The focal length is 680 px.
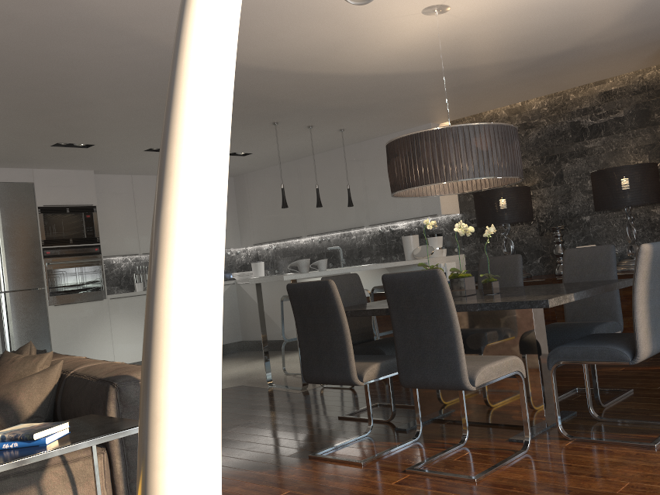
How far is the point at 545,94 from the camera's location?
6.66m

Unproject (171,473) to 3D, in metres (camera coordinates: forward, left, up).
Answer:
(0.37, 0.08, -0.12)

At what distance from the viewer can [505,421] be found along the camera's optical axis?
3.82m

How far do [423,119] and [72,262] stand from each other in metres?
4.29

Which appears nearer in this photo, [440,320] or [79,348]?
[440,320]

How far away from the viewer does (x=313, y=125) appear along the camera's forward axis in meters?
7.11

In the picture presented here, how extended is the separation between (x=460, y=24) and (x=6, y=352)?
11.1 ft

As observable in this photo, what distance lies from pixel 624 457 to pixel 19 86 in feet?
14.6

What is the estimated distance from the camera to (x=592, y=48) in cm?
518

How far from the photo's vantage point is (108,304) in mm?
8421

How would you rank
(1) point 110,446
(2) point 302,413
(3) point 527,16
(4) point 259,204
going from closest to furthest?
(1) point 110,446 → (3) point 527,16 → (2) point 302,413 → (4) point 259,204

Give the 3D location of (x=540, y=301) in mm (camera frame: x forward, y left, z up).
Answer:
(3113, -986, -254)

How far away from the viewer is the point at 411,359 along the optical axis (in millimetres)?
3202

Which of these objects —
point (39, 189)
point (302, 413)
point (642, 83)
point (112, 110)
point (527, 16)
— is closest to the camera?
point (527, 16)

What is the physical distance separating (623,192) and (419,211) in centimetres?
250

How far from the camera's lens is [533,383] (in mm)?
3676

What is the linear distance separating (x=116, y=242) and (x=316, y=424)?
16.9 ft

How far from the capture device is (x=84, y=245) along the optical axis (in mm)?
8309

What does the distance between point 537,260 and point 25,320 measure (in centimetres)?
556

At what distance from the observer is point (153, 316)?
0.40 metres

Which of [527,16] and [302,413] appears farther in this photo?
[302,413]

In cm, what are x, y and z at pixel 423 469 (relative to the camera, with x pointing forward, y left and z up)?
(322, -44, -106)

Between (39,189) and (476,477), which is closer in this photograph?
(476,477)
